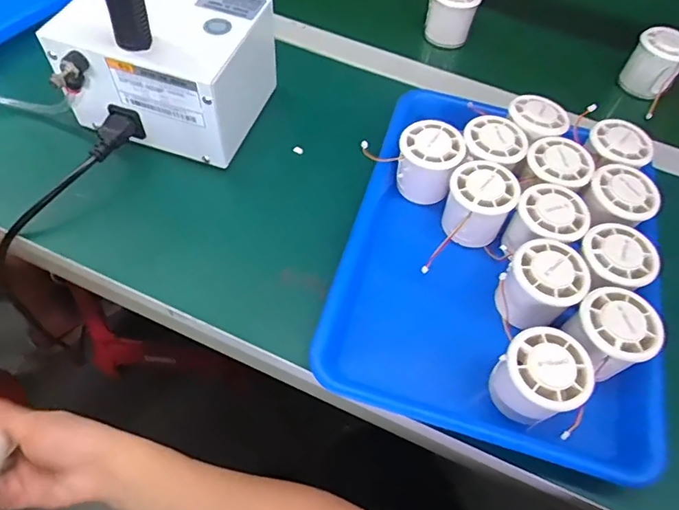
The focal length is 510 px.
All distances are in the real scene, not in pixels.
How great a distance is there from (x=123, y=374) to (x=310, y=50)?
2.769 ft

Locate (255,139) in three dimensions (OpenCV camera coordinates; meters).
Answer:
(-0.084, -0.116, 0.513)

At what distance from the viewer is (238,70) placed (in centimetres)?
43.9

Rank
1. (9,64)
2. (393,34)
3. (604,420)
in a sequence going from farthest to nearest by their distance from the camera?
(393,34), (9,64), (604,420)

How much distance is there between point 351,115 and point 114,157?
0.236 metres

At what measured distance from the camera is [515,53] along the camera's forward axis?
2.389 ft

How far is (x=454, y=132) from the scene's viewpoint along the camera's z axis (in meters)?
0.454

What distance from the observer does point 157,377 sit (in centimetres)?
110.4

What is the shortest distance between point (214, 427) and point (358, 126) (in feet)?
2.854

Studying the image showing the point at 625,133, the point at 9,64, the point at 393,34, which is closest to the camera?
the point at 625,133

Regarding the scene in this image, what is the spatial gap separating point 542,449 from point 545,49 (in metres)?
0.531

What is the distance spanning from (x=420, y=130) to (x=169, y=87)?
0.216m

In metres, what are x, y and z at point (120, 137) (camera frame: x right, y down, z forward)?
(-0.196, -0.105, 0.457)

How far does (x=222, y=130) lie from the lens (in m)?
0.444

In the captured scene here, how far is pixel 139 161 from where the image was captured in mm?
493

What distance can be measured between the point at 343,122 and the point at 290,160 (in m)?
0.069

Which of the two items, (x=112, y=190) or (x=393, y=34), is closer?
(x=112, y=190)

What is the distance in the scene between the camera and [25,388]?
1.086 meters

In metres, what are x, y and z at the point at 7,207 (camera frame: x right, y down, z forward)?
(-0.352, -0.050, 0.543)

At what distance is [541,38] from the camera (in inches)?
25.95

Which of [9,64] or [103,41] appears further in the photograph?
[9,64]

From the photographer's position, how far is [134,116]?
46.6 centimetres

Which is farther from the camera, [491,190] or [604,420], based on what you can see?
[491,190]
